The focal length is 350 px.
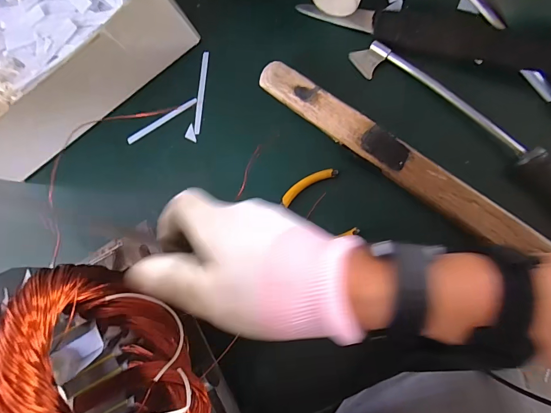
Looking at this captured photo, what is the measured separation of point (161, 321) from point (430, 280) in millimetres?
177

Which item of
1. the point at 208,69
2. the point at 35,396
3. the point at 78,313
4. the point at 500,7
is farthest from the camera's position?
the point at 208,69

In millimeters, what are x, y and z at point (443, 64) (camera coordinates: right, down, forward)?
(142, -119, 285)

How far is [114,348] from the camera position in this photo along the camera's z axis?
0.24 metres

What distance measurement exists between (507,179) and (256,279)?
219mm

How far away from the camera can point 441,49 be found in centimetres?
28.5

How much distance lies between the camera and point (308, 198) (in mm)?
303

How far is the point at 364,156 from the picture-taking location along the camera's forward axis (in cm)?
27.6

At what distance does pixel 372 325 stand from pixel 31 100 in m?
0.31

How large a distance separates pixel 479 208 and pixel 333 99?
0.14m

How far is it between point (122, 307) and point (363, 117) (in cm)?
22.9

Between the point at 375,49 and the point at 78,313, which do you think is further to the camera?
the point at 375,49

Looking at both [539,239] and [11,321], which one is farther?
[539,239]

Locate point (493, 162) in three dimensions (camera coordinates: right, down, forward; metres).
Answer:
(0.173, -0.035, 0.263)

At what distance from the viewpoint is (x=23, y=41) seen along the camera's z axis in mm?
348

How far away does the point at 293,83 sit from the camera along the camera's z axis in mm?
295

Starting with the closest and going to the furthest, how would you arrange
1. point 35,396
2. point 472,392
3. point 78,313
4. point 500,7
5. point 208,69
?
point 35,396
point 78,313
point 500,7
point 208,69
point 472,392

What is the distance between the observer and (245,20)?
341mm

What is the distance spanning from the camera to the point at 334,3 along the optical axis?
28.8cm

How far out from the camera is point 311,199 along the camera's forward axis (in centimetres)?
30.2

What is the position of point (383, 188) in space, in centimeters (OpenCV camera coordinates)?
(9.3, -1.6, 29.1)

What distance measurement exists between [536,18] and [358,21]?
139 mm

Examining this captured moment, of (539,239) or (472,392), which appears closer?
(539,239)
